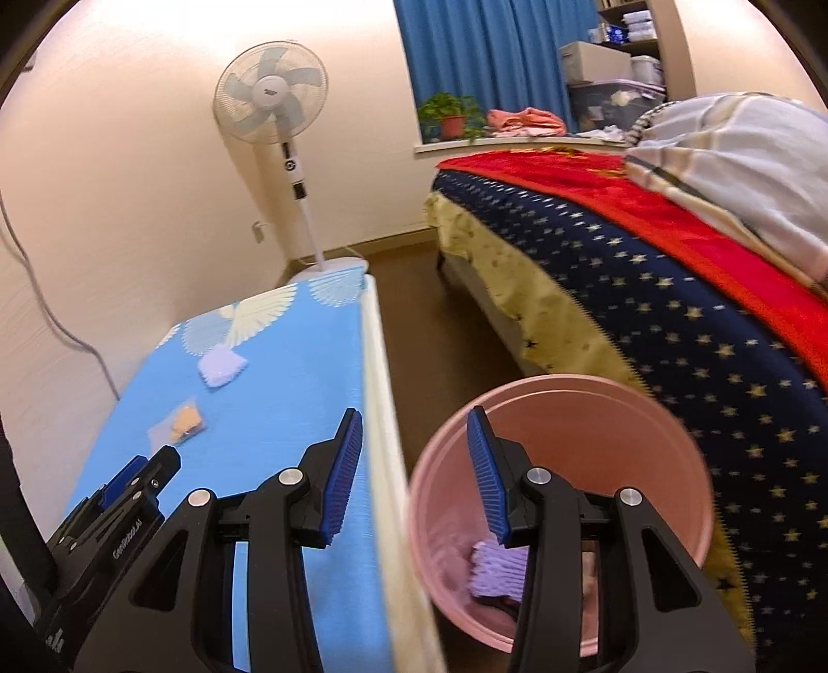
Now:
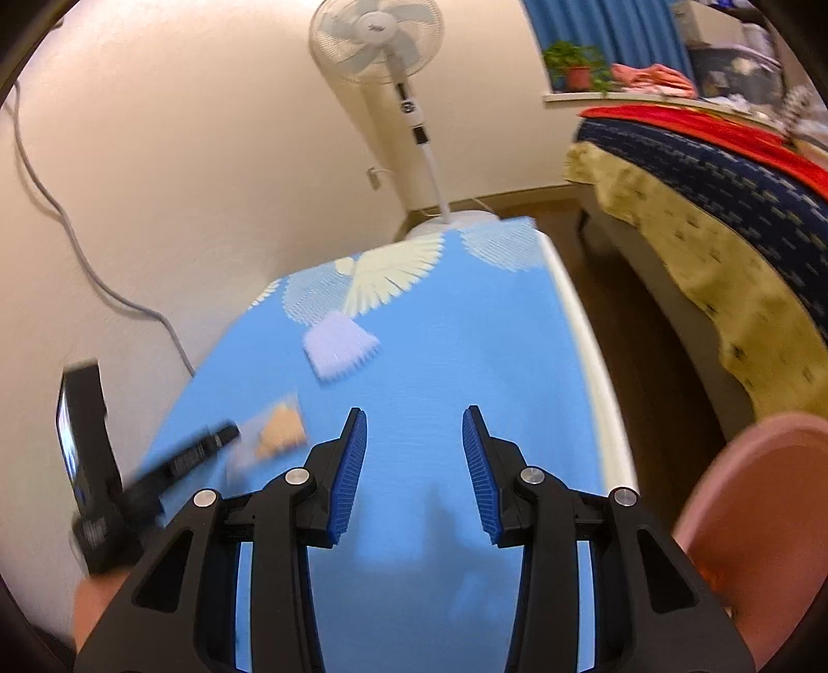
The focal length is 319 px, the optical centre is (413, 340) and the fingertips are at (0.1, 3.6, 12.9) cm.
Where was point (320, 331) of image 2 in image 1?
[209, 358]
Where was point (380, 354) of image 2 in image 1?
[247, 369]
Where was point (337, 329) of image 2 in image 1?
[221, 356]
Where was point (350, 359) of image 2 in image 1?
[229, 374]
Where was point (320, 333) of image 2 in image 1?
[209, 359]
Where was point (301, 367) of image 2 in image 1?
[196, 383]
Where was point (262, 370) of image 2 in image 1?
[170, 388]
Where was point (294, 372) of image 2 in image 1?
[191, 387]
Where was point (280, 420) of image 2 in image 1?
[185, 415]
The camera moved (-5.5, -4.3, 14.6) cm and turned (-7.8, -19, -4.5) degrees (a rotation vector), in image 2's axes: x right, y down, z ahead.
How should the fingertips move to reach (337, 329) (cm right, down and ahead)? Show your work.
In image 1: (221, 356)
Lens distortion: noticeable, but triangulation still works here
Without the rotation = (221, 356) rotated by (7.8, 19, 4.5) degrees = (345, 303)
Disparity in y = 303 - 329 = -26 px
Pixels from centre = 303 - 340 = -37 px
Depth = (focal length * move down - pixels from centre * move ahead) / disparity = (319 * (-4.3) - (-37) * 14.6) / (-26) = (-1371.7 - (-540.2)) / (-26) = -831.5 / (-26) = 32.0 cm
Right of the camera = (x - centre x) * depth / focal length = (337 - 413) * 32.0 / 319 = -7.6 cm
Down from the camera = (y - centre y) * depth / focal length = (329 - 340) * 32.0 / 319 = -1.1 cm
Offset = (right, down, depth) - fingertips = (-7.6, -1.1, 32.0) - (0.1, 3.6, 12.9) = (-7.7, -4.7, 19.1) cm
Between the fingers? no
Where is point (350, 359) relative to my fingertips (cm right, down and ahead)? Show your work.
In image 1: (229, 374)
Lens distortion: too large to triangulate
Depth by eye ≈ 29.0 cm
Right of the camera = (x - centre x) * depth / focal length = (350 - 413) * 29.0 / 319 = -5.7 cm
Down from the camera = (y - centre y) * depth / focal length = (359 - 340) * 29.0 / 319 = 1.7 cm
Offset = (right, down, depth) - fingertips = (-5.7, 1.7, 29.0) - (0.1, 3.6, 12.9) = (-5.8, -1.9, 16.1) cm
Between the fingers? no
